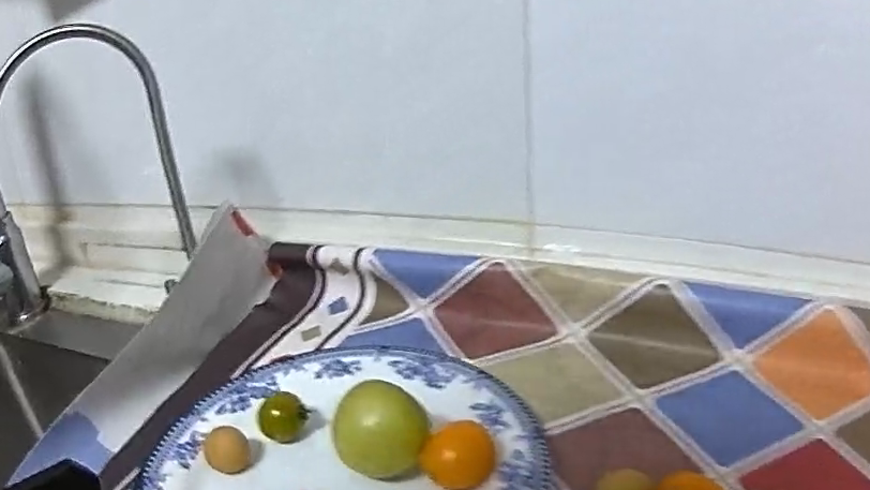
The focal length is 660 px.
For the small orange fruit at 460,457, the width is 0.036 m.
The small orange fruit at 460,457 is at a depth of 0.315 m.
